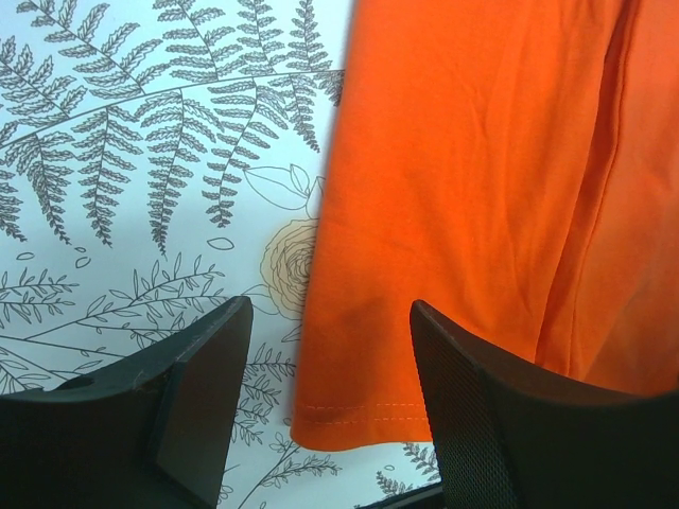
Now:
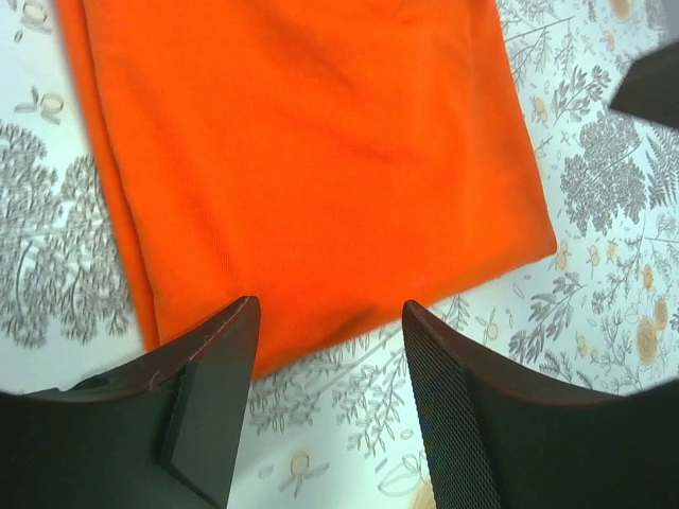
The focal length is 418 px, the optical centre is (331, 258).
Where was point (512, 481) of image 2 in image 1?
on the gripper
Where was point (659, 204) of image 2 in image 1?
out of view
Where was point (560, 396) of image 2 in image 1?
on the gripper
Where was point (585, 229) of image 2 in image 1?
out of view
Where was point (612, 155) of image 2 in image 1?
out of view
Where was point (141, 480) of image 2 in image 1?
on the gripper
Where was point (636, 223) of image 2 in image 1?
out of view
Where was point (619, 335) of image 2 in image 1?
out of view
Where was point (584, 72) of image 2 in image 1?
out of view
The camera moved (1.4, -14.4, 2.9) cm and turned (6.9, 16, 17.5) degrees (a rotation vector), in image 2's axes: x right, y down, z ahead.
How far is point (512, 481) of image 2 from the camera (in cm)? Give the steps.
In image 1: it moves with the camera, so can't triangulate
Depth ≈ 6.3 cm
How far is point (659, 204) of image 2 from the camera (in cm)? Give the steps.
In image 1: out of view, so can't triangulate
Depth ≈ 38.1 cm
